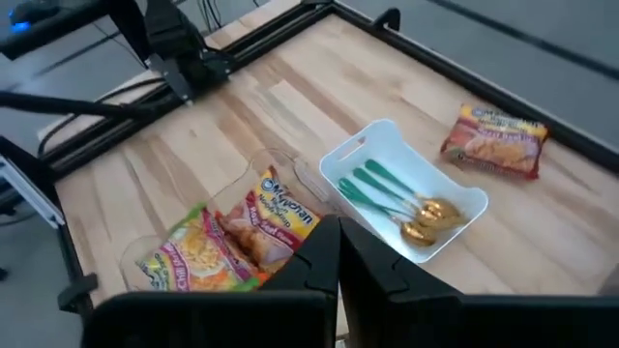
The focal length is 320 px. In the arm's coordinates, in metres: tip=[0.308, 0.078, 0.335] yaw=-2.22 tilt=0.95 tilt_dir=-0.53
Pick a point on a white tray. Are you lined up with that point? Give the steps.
White tray: pixel (377, 144)
Going straight down, the gripper lands at: (365, 340)
Gap right in the image ~ 0.047 m
Gap up in the image ~ 0.278 m
Image right, in the arm's axes = (cos(yaw), sin(yaw)) = (cos(-2.22), sin(-2.22)) = (-0.605, -0.797)
Image up, in the arm's axes = (-sin(yaw), cos(yaw)) = (0.797, -0.605)
Move = gap right * image right + gap up * image up = 0.047 * (-0.605, -0.797) + 0.278 * (0.797, -0.605) = (0.193, -0.206) m
New position = tip + move = (0.308, 0.078) + (0.193, -0.206) = (0.501, -0.128) m
Distance to move = sqrt(0.193**2 + (-0.206)**2) = 0.282 m
Lined up (within 0.02 m)? 0.282 >= 0.02, so no
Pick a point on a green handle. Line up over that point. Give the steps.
Green handle: pixel (374, 167)
Going straight down, the gripper lands at: (365, 340)
Gap right in the image ~ 0.040 m
Gap up in the image ~ 0.255 m
Image right, in the arm's axes = (cos(yaw), sin(yaw)) = (cos(-2.22), sin(-2.22)) = (-0.605, -0.797)
Image up, in the arm's axes = (-sin(yaw), cos(yaw)) = (0.797, -0.605)
Move = gap right * image right + gap up * image up = 0.040 * (-0.605, -0.797) + 0.255 * (0.797, -0.605) = (0.179, -0.186) m
New position = tip + move = (0.308, 0.078) + (0.179, -0.186) = (0.487, -0.108) m
Distance to move = sqrt(0.179**2 + (-0.186)**2) = 0.258 m
Lined up to begin with (within 0.02 m)? 0.258 >= 0.02, so no
